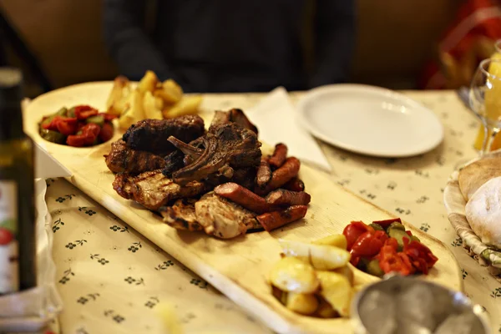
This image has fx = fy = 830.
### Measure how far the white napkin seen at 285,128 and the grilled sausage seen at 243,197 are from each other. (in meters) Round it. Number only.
0.3

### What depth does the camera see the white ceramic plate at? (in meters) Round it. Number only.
1.4

